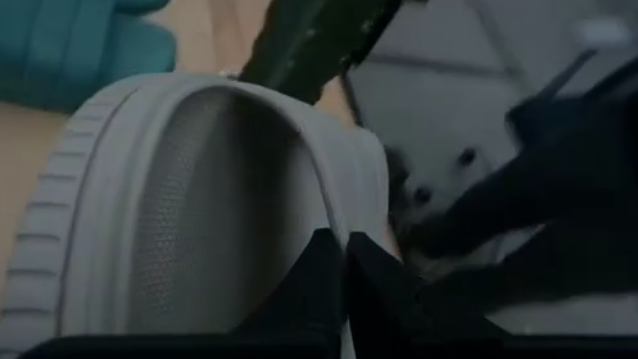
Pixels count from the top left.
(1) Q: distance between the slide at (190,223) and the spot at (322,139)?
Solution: Approx. 0.046 m.
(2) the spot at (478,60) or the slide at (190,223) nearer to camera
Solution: The slide at (190,223).
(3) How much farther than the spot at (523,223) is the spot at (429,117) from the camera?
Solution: Approx. 0.969 m.
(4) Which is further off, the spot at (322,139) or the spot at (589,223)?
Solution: The spot at (589,223).
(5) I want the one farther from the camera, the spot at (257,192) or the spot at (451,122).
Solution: The spot at (451,122).
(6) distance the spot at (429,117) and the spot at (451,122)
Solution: Approx. 0.125 m.
